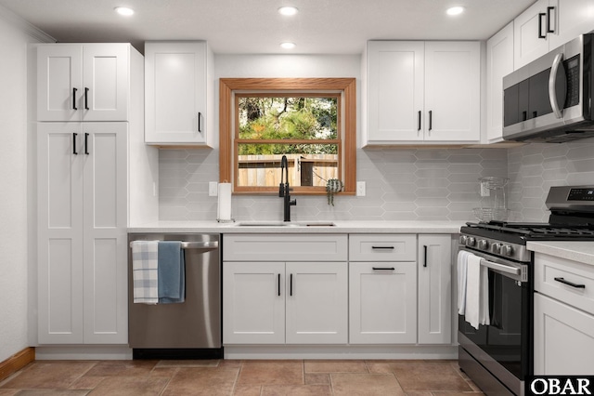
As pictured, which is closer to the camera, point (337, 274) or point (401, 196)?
point (337, 274)

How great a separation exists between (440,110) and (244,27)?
1.54 metres

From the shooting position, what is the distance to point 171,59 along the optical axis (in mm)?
3369

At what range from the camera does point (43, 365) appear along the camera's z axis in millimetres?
3031

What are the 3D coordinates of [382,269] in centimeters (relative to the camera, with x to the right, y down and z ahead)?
(59, 49, 310)

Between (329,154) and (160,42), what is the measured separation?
1592mm

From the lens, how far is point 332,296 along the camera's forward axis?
310cm

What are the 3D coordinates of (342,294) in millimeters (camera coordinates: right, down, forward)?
(308, 658, 3092)

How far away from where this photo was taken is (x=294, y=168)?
3824mm

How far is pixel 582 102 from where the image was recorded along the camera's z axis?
2.16 metres

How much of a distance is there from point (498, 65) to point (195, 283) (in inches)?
102

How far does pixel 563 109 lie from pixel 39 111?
10.5ft

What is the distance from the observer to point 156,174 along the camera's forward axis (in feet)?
12.0

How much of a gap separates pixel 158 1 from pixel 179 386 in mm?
2312

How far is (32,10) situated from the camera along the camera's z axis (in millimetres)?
2854

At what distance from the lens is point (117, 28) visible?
10.3 feet

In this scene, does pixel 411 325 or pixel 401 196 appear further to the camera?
pixel 401 196

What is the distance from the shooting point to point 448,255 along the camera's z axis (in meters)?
3.10

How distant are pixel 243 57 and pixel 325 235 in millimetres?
1667

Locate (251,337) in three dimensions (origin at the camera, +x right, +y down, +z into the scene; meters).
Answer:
(-0.31, 0.96, 3.09)

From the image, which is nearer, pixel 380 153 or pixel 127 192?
pixel 127 192
